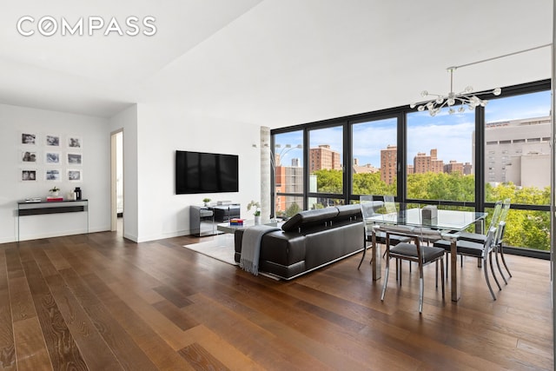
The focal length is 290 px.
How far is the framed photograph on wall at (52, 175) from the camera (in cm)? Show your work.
Edge pixels: (45, 175), (60, 175)
Physical span ≈ 30.2 cm
Apparent span = 60 − 45 = 15 px
Distance = focal length × physical span / apparent span = 290 × 30.2 / 15 = 583.9 cm
